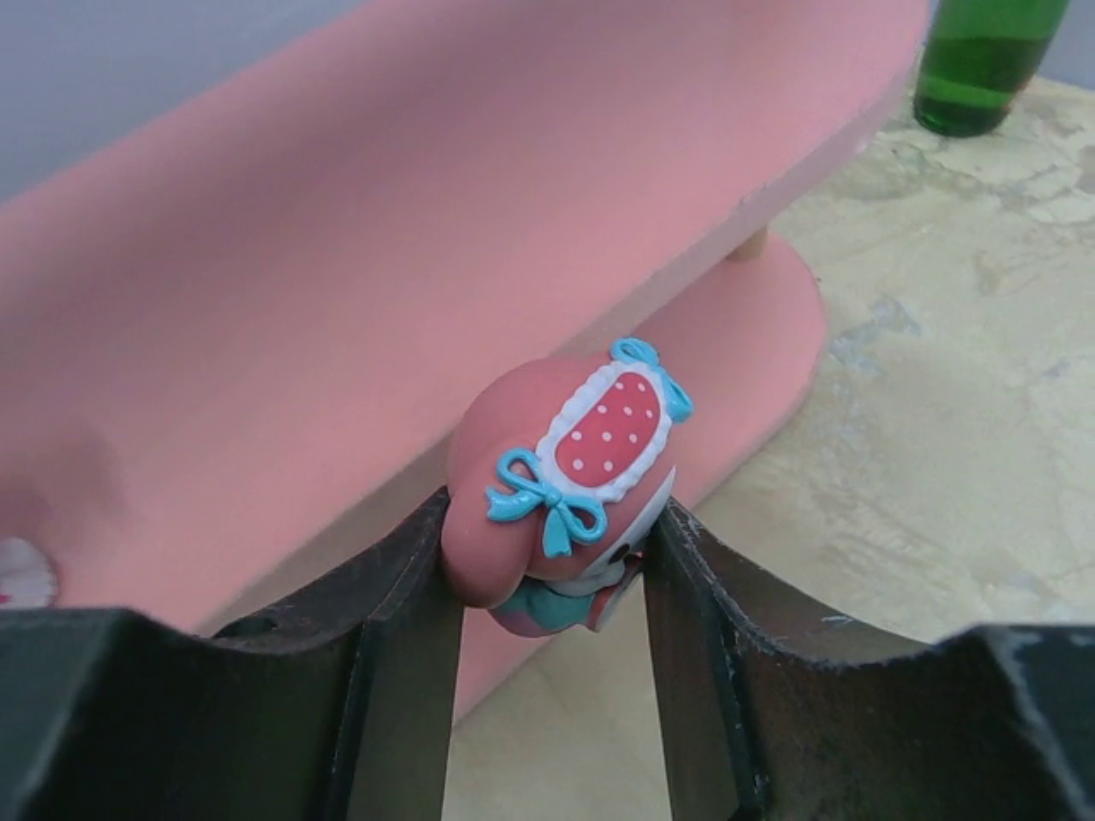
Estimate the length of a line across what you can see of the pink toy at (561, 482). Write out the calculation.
Actual size ≈ 3.9 cm
Endpoints: (450, 453), (662, 509)
Apparent size = √((662 − 450)² + (509 − 453)²) = 219 px
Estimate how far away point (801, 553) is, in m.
0.316
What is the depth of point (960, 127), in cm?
43.7
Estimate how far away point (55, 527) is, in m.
0.146
